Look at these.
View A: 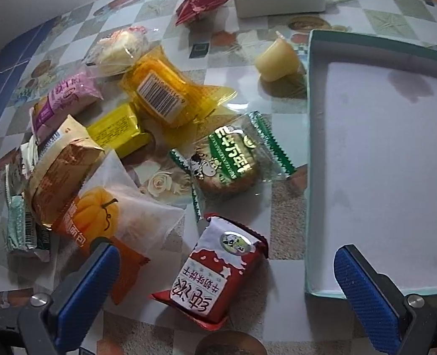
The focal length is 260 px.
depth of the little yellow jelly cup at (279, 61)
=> Depth: 20.7 cm.
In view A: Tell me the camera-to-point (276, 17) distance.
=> Depth: 27.0 cm.
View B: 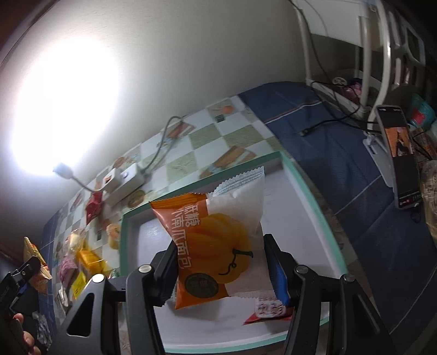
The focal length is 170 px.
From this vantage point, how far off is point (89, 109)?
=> Roughly 30.0 cm.
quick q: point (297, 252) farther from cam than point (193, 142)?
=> No.
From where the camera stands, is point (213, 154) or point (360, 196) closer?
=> Point (360, 196) is nearer the lens.
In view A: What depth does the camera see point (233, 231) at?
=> I'd say 16.8 cm.
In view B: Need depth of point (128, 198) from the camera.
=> Its depth is about 33.4 cm.
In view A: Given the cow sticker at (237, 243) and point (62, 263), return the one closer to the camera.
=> The cow sticker at (237, 243) is nearer.
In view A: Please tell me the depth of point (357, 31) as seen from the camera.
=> I'd say 24.0 cm.
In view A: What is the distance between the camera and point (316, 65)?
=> Roughly 22.5 cm from the viewpoint.
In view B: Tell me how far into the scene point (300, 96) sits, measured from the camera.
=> 33.6 cm.
